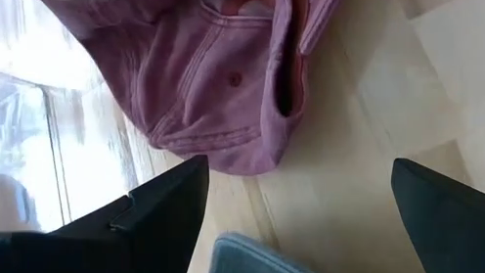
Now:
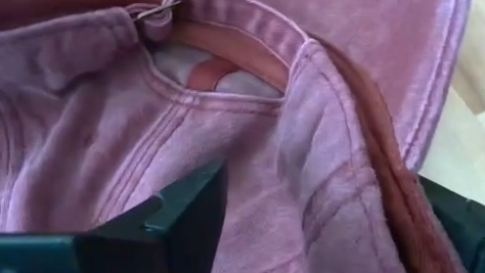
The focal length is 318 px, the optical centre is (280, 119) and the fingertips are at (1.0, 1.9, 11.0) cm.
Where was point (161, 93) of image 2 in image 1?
[207, 18]
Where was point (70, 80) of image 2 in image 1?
[156, 15]
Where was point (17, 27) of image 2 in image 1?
out of view
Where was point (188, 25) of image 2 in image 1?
out of view
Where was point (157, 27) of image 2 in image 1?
out of view
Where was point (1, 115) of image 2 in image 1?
[126, 38]
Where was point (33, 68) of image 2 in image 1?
[136, 10]
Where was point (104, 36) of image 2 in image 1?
out of view
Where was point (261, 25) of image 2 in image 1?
out of view
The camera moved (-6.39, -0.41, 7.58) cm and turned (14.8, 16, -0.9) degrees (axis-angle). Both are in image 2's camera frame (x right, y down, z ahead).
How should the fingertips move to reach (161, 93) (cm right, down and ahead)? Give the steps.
In image 1: (207, 18)
Lens distortion: small
Without the rotation = (207, 18) rotated by (-14.8, -16, 0.9) degrees = (112, 96)
Shift in x = 112 - 161 = -49 px
Pixels from centre = 112 - 280 = -168 px
Depth = (focal length × move right - pixels from centre × move ahead) / shift = (318 × (-6.39) - (-168) × 7.58) / (-49) = (-2032.02 - (-1273.44)) / (-49) = -758.58 / (-49) = 15.5 cm
Right of the camera = (x - centre x) × depth / focal length = (161 - 280) × 15.5 / 318 = -5.8 cm
Down from the camera = (y - centre y) × depth / focal length = (93 - 119) × 15.5 / 318 = -1.3 cm
From the fingertips = (right, down, depth) - fingertips = (-5.8, -1.3, 15.5) - (1.0, 1.9, 11.0) = (-6.8, -3.2, 4.5) cm
Between the fingers? no
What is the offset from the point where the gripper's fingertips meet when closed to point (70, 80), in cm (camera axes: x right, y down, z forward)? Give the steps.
In image 1: (156, 15)
Lens distortion: small, but the parallax is too slight for a reliable depth
Estimated depth ≈ 13.6 cm
Right of the camera = (x - centre x) × depth / focal length = (70 - 280) × 13.6 / 318 = -9.0 cm
Down from the camera = (y - centre y) × depth / focal length = (80 - 119) × 13.6 / 318 = -1.7 cm
From the fingertips = (right, down, depth) - fingertips = (-9.0, -1.7, 13.6) - (1.0, 1.9, 11.0) = (-10.0, -3.6, 2.6) cm
Between the fingers? no
